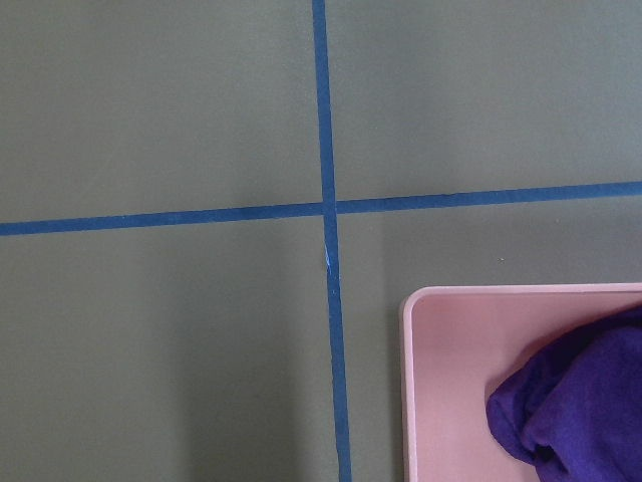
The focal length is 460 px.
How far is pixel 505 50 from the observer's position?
1.174 feet

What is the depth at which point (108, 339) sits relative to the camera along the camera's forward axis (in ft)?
1.178

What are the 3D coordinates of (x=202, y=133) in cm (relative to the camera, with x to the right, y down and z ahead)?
(-9.5, -8.4, 36.5)

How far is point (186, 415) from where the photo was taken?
35.2 cm

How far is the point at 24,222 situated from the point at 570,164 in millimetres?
427

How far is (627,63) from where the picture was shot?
1.156 feet

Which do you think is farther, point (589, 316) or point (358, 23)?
point (358, 23)

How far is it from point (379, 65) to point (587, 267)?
0.720ft

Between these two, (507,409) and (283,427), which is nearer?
(507,409)

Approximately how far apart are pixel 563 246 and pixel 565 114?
100 mm

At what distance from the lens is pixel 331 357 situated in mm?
350

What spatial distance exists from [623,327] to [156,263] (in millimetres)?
345

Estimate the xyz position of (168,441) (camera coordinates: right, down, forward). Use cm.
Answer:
(-11.7, 15.3, 35.2)

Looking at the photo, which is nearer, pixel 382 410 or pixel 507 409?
pixel 507 409

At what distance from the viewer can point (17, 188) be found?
0.370m

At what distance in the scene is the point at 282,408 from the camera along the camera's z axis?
13.76 inches

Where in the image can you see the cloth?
[572,401]

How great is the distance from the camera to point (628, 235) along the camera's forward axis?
34.5 cm
